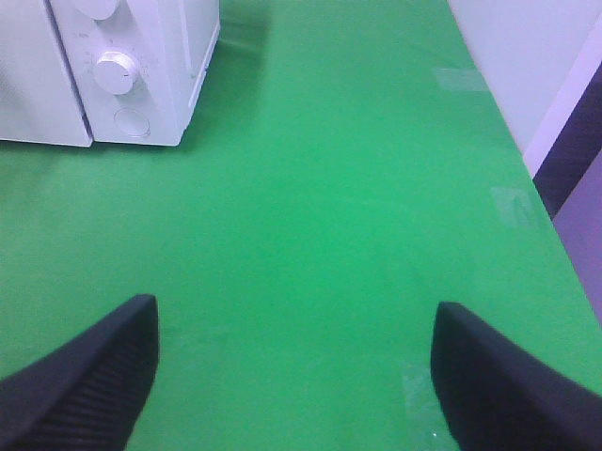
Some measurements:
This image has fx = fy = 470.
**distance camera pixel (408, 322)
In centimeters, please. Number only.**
39.8

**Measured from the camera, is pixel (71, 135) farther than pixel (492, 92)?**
no

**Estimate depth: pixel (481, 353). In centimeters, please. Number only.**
10.1

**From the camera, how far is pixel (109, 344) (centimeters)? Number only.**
8.6

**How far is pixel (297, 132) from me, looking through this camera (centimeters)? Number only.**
56.4

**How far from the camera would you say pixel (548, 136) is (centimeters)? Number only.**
54.4

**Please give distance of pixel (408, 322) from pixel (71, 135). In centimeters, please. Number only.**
39.1

